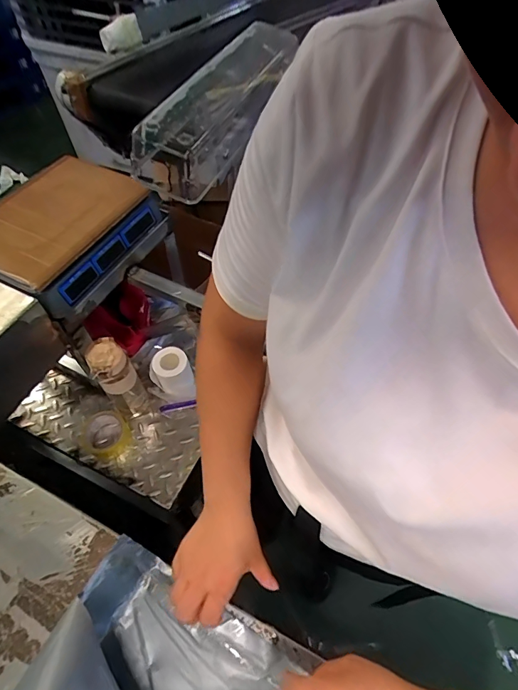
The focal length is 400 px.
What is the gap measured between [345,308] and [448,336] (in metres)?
0.059

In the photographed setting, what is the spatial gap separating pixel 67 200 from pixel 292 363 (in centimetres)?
80.6

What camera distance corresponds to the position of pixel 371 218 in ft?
0.693

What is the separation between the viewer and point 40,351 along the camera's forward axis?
69.0cm

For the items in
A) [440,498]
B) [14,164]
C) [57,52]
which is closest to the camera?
[440,498]

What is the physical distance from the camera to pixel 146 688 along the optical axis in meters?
0.430

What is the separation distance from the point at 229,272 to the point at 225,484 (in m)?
0.241

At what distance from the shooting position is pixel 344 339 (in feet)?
0.798

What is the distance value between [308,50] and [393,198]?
3.60 inches

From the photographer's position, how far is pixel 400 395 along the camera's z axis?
234 mm

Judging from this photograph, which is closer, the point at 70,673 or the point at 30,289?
the point at 70,673

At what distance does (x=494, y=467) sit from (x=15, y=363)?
0.688 m

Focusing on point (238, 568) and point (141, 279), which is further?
point (141, 279)

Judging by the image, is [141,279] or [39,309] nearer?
[39,309]

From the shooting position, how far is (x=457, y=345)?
21.2cm

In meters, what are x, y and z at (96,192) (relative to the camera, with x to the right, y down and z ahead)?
(-0.388, -0.364, 0.944)

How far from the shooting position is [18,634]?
0.452m

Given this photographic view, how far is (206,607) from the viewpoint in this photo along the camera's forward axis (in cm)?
41.2

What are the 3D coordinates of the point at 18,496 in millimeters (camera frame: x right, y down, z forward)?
(-323, 204, 531)

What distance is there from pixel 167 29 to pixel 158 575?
1690mm

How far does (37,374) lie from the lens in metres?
0.700

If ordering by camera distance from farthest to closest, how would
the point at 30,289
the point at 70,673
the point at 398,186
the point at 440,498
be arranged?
the point at 30,289, the point at 70,673, the point at 440,498, the point at 398,186

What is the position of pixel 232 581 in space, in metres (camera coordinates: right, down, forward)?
(-0.029, 0.254, 0.425)
